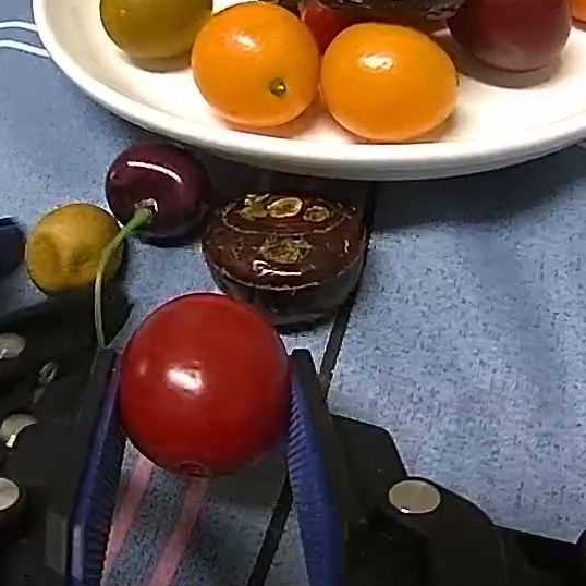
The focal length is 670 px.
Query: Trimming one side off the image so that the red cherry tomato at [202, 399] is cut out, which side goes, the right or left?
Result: Left.
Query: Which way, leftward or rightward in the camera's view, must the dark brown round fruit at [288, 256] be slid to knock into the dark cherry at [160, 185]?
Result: Leftward.
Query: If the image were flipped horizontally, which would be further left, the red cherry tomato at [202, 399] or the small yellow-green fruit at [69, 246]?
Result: The red cherry tomato.
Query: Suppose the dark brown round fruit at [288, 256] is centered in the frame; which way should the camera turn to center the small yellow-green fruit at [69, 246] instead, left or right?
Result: Left.
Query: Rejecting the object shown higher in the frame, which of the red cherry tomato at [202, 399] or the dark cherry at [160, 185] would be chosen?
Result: The red cherry tomato.
